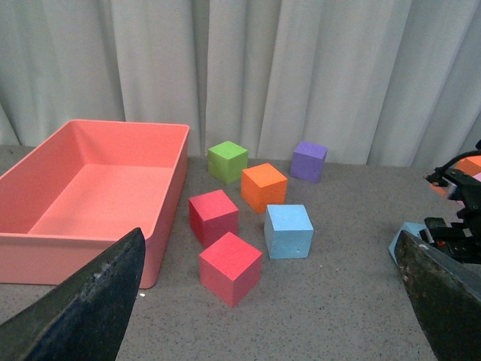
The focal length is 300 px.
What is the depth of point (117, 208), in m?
0.540
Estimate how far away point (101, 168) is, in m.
0.648
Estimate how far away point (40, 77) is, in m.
0.641
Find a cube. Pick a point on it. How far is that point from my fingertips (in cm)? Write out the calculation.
Where the fingertips would meet: pixel (270, 239), depth ≈ 10.2 cm
Cube: pixel (231, 263), depth ≈ 37.7 cm
Forward = object depth − fingertip depth = 37.7 − 10.2 = 27.5 cm
Right of the fingertips ≈ -2.2 cm
Down from the fingertips ≈ 8.0 cm
Distance = √(forward² + right² + down²) = √(27.5² + (-2.2)² + 8.0²) = 28.7 cm
